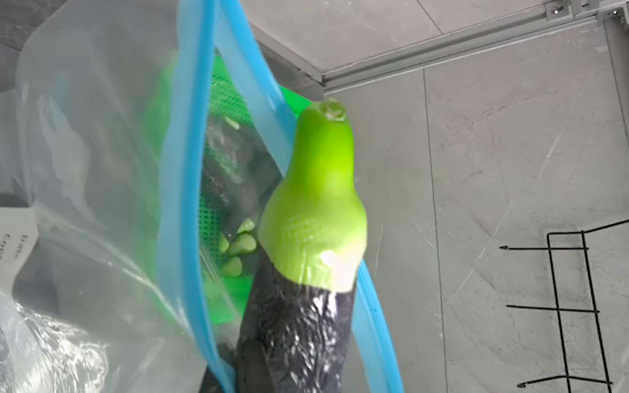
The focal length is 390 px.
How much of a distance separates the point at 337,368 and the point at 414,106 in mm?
748

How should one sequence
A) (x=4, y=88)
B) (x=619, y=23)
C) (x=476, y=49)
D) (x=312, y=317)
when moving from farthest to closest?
(x=476, y=49) > (x=619, y=23) > (x=4, y=88) > (x=312, y=317)

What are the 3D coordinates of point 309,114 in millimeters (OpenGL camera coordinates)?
(-2, 19, -97)

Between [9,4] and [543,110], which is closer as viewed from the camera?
[9,4]

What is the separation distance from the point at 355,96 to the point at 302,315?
81.2 centimetres

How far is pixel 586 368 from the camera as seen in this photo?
63.0cm

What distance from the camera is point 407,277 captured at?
768mm

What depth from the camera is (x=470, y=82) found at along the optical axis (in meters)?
0.747

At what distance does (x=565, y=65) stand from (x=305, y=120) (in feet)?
2.341

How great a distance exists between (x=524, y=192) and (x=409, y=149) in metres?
0.194

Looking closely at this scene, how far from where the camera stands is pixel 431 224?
2.485 ft

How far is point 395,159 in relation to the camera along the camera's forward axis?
2.648 feet

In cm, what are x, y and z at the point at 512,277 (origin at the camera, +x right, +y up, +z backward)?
(29.0, -10.8, -68.4)

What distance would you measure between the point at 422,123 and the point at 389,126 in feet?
0.210

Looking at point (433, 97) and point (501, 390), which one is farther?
point (433, 97)

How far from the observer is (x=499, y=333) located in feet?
2.249

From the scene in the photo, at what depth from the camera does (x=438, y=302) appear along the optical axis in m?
0.737

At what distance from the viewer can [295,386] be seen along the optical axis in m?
0.096

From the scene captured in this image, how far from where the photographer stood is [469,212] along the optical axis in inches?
28.59

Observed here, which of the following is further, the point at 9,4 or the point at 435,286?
the point at 435,286

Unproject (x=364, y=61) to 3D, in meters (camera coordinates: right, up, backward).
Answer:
(0.095, 0.256, -0.791)

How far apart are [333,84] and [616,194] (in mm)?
482

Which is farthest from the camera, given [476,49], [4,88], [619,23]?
[476,49]
